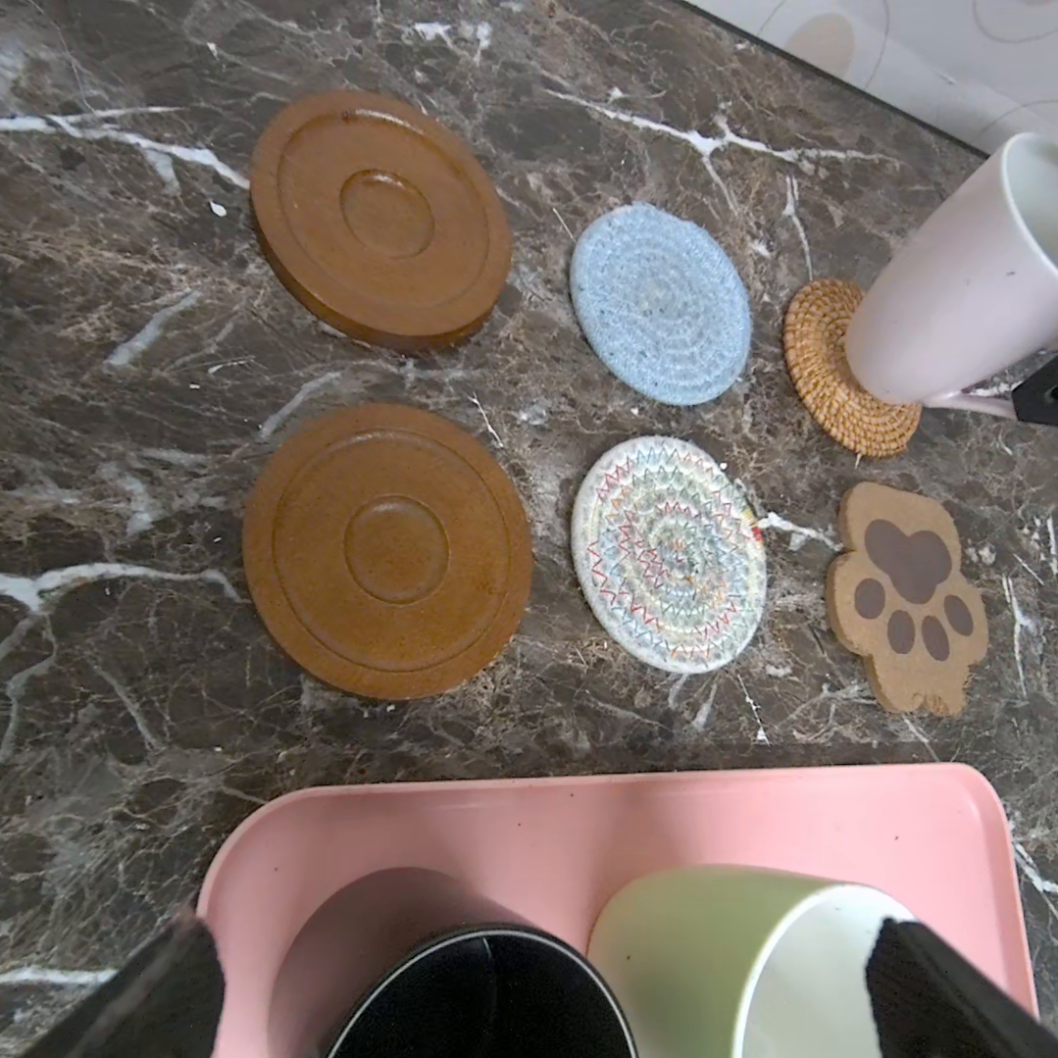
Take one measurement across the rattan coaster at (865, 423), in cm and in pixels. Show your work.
True span: about 10.6 cm
Edge pixels: (803, 288), (887, 456)
Span in the image = sqrt((887 - 803)^2 + (456 - 288)^2) = 188 px
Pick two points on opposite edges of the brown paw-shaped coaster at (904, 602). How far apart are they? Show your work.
True span: about 12.3 cm
Edge pixels: (901, 711), (915, 494)
Span in the image = sqrt((915 - 901)^2 + (711 - 494)^2) = 217 px
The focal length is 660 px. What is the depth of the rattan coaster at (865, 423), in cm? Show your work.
Depth = focal length * true span / span in the image = 660 * 10.6 / 188 = 37.2 cm
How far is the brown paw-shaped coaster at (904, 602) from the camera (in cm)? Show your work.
Depth = focal length * true span / span in the image = 660 * 12.3 / 217 = 37.4 cm
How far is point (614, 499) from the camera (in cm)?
30.0
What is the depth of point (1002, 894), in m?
0.341
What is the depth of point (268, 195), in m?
0.260
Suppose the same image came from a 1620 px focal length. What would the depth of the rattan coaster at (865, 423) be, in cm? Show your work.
Depth = focal length * true span / span in the image = 1620 * 10.6 / 188 = 91.3 cm
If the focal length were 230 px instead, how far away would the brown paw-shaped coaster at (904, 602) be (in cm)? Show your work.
Depth = focal length * true span / span in the image = 230 * 12.3 / 217 = 13.0 cm
